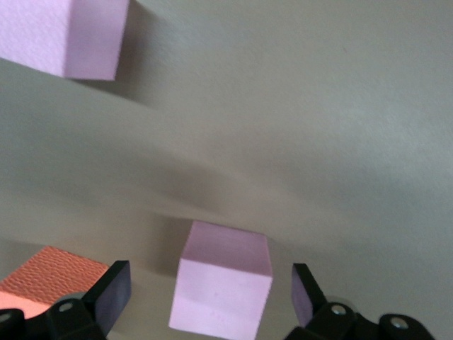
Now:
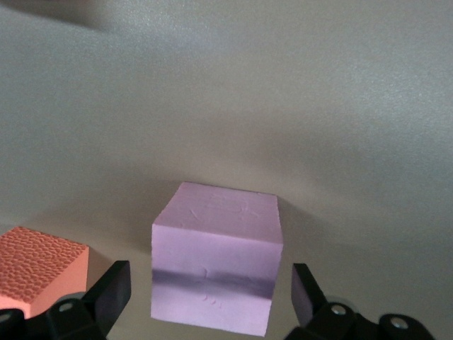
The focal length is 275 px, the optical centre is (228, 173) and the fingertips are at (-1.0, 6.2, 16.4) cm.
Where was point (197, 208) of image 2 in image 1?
[209, 245]
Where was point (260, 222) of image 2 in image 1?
[255, 259]
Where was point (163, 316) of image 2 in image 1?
[178, 326]
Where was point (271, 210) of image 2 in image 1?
[262, 248]
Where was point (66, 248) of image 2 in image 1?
[91, 267]
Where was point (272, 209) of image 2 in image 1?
[263, 248]
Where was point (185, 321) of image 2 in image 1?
[194, 330]
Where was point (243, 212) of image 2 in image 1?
[242, 250]
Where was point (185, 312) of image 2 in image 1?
[196, 323]
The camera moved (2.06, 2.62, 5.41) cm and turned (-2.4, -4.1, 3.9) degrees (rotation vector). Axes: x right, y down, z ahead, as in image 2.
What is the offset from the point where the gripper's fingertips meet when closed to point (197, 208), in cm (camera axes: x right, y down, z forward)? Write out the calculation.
In image 1: (209, 245)
Lens distortion: small
Corrected for the turn = (209, 245) rotated by (2.4, 4.1, -3.9) degrees = (233, 233)
Parallax in x = 233 - 197 = 36 px
Pixels from centre = 233 - 228 = 5 px
Depth = (focal length * move right - pixels from centre * move ahead) / parallax = (275 * 2.06 - 5 * 5.41) / 36 = (566.5 - 27.05) / 36 = 539.45 / 36 = 15.0 cm
Right of the camera = (x - centre x) * depth / focal length = (197 - 228) * 15.0 / 275 = -1.7 cm
Down from the camera = (y - centre y) * depth / focal length = (208 - 173) * 15.0 / 275 = 1.9 cm
From the fingertips = (right, down, depth) - fingertips = (-1.7, 1.9, 15.0) - (-1.0, 6.2, 16.4) = (-0.7, -4.3, -1.4) cm
Is that point where the fingertips would close? no
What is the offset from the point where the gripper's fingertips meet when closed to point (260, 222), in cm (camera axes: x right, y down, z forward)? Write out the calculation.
In image 1: (255, 259)
Lens distortion: small
Corrected for the turn = (255, 259) rotated by (2.4, 4.1, -3.9) degrees = (280, 245)
Parallax in y = 245 - 222 = 23 px
Pixels from centre = 245 - 173 = 72 px
Depth = (focal length * move down - pixels from centre * move ahead) / parallax = (275 * 2.62 - 72 * 5.41) / 23 = (720.5 - 389.52) / 23 = 330.98 / 23 = 14.4 cm
Right of the camera = (x - centre x) * depth / focal length = (260 - 228) * 14.4 / 275 = 1.7 cm
Down from the camera = (y - centre y) * depth / focal length = (222 - 173) * 14.4 / 275 = 2.6 cm
From the fingertips = (right, down, depth) - fingertips = (1.7, 2.6, 14.4) - (-1.0, 6.2, 16.4) = (2.7, -3.6, -2.0) cm
Is that point where the fingertips would close? no
